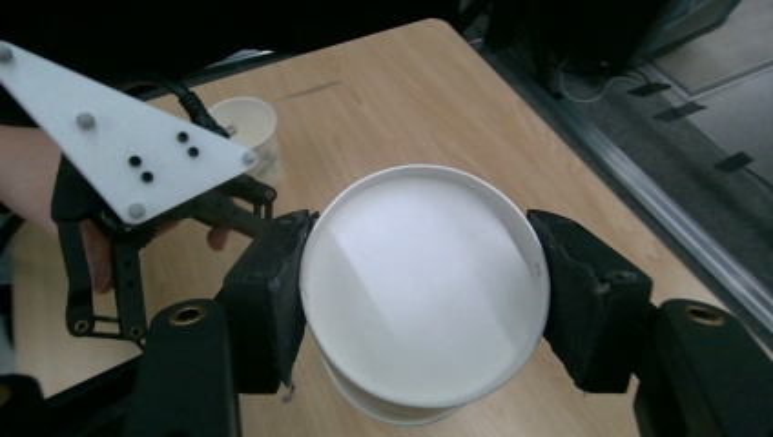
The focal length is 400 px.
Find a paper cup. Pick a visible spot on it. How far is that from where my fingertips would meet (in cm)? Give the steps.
Where the fingertips would meet: pixel (416, 241), depth ~ 11.2 cm
Paper cup: pixel (243, 113), depth ~ 40.0 cm
Ahead = object depth - fingertip depth = 40.0 - 11.2 = 28.8 cm
Right of the fingertips ~ -15.2 cm
Down from the fingertips ~ -11.2 cm
Total distance = sqrt(ahead**2 + right**2 + down**2) = sqrt(28.8**2 + (-15.2)**2 + (-11.2)**2) = 34.4 cm
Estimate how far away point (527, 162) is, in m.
0.466
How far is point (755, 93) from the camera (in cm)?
149.4
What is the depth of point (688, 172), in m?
1.292
